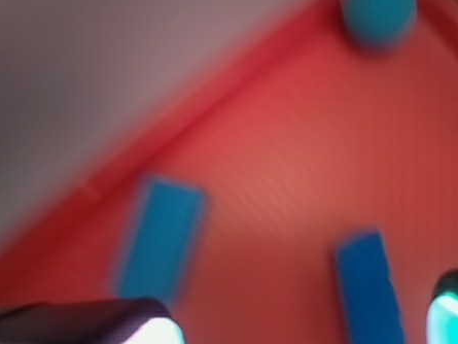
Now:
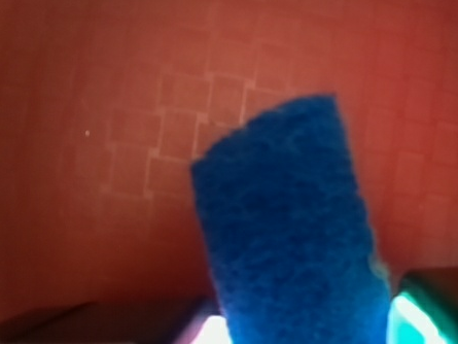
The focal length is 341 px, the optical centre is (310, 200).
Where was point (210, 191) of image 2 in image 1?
[348, 257]
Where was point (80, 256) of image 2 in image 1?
[297, 289]
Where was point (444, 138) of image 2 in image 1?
[429, 220]
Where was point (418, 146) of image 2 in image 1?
[419, 226]
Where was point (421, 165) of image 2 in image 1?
[421, 233]
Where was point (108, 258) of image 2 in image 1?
[308, 287]
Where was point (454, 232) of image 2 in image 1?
[439, 258]
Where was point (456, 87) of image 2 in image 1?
[431, 198]
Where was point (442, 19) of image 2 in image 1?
[421, 172]
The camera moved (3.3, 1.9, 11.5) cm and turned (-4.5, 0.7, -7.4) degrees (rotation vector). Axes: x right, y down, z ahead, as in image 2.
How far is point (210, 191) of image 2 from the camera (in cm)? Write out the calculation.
Match in image 1: (348, 257)
Lens distortion: small
Corrected for the turn = (348, 257) rotated by (4.5, -0.7, 7.4) degrees = (338, 234)
Shift in x = 338 - 210 = 128 px
Pixels from centre = 338 - 310 = 28 px
Depth = (focal length × move right - pixels from centre × move ahead) / shift = (341 × 3.3 - 28 × 11.5) / 128 = (1125.3 - 322) / 128 = 803.3 / 128 = 6.3 cm
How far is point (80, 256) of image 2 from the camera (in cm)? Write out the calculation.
Match in image 1: (297, 289)
Lens distortion: too large to triangulate
Estimated depth ≈ 6.7 cm
